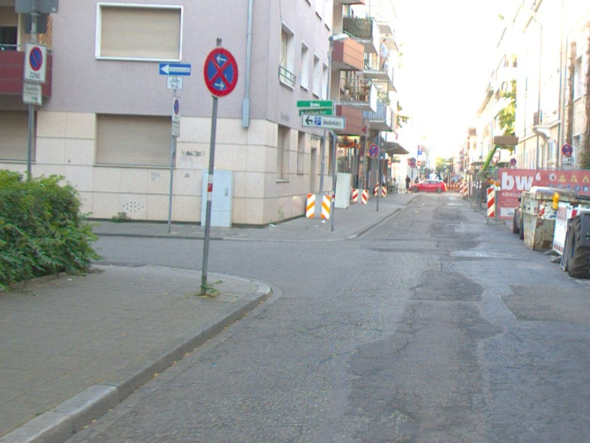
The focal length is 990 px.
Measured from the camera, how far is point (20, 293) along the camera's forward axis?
12348mm

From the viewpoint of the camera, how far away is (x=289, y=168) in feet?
101

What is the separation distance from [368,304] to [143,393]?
599 cm

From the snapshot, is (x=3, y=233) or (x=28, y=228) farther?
(x=28, y=228)

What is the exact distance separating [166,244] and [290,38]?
815cm

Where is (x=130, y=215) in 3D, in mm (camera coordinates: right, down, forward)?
(-4363, -176, 27107)

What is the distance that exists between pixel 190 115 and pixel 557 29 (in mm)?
38222

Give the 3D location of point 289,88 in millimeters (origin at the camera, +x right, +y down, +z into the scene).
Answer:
(-172, -3933, 30760)

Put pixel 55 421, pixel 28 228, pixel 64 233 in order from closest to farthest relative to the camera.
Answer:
pixel 55 421 < pixel 28 228 < pixel 64 233

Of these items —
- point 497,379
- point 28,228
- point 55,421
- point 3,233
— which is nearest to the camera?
point 55,421

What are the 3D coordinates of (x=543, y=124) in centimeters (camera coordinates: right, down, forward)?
(1676, -626, 6550)

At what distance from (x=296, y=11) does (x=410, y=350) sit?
72.8 feet

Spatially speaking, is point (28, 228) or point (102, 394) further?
point (28, 228)

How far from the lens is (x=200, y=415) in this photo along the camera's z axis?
7164 millimetres

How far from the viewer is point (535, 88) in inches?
2871

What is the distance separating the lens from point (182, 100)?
24674 mm

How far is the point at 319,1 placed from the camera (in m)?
36.8

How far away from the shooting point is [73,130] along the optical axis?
89.4ft

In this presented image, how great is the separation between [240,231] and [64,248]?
13.2 m

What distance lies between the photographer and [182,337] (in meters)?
10.0

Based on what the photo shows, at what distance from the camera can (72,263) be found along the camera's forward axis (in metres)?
13.8

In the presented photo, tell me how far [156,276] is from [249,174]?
33.0ft

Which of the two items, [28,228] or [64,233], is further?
[64,233]
